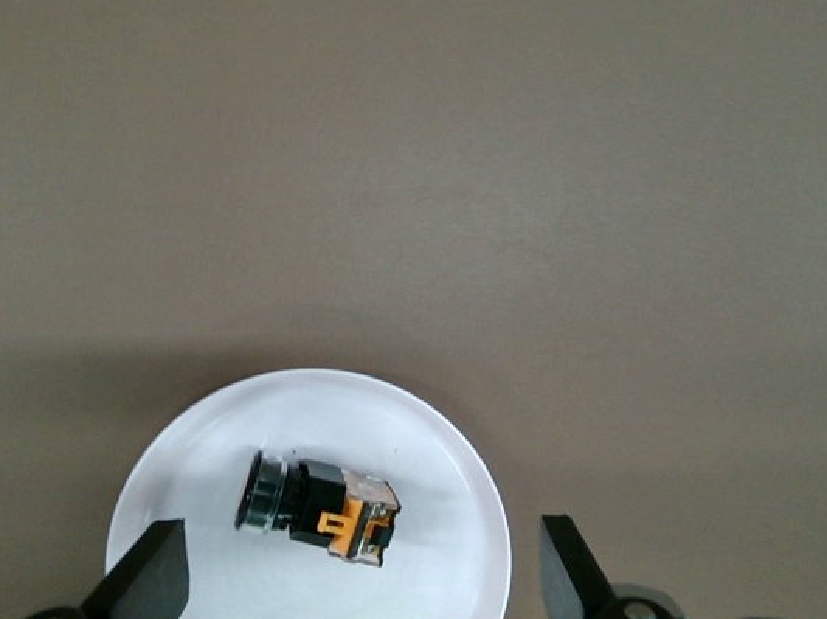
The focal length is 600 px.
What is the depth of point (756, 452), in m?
0.31
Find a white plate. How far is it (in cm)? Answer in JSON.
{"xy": [272, 602], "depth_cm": 29.0}
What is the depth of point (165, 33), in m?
0.28
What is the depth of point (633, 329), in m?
0.30
